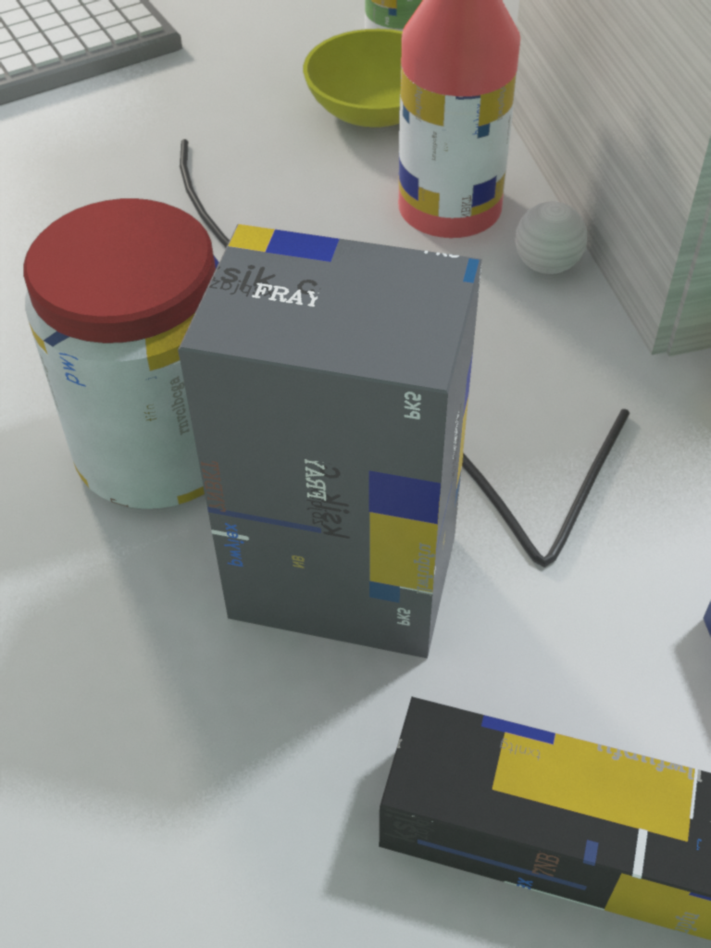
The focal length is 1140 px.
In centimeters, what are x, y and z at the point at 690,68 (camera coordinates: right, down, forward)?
(14.9, -18.0, 50.5)

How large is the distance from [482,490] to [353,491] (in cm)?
14.8

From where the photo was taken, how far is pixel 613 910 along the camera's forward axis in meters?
0.420

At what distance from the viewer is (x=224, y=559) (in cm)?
46.7

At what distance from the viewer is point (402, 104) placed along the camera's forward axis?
62.7 centimetres

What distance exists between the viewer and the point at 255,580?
1.556 ft

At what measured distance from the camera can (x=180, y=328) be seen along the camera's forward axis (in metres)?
0.466

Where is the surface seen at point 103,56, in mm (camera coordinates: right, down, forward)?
(-172, -284, 772)

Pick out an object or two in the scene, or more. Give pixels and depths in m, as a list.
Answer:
- jar [121,343]: 0.460 m
- ball [551,237]: 0.617 m

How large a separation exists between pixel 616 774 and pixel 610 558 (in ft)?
0.432

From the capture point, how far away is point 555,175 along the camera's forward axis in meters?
0.684

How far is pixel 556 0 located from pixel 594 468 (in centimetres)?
27.2

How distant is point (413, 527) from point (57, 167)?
421 mm

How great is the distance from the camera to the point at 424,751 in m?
0.421

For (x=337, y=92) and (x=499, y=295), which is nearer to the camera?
(x=499, y=295)

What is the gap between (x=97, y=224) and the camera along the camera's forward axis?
19.05 inches

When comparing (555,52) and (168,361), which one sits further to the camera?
(555,52)

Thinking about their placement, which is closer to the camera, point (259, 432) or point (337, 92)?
point (259, 432)
